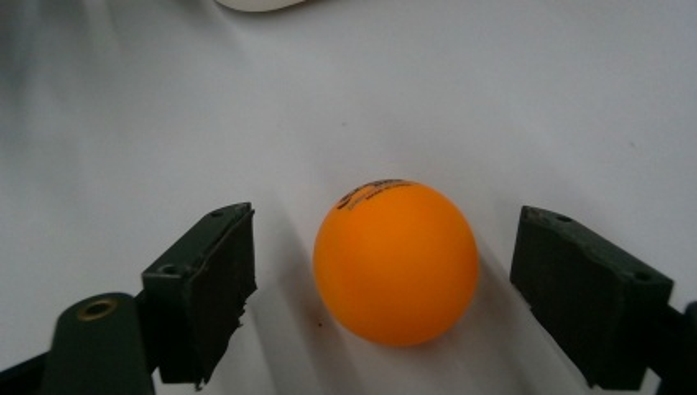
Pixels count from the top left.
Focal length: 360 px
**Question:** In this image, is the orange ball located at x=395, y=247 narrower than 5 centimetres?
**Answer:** yes

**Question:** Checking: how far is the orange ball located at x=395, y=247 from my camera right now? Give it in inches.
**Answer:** 2.9

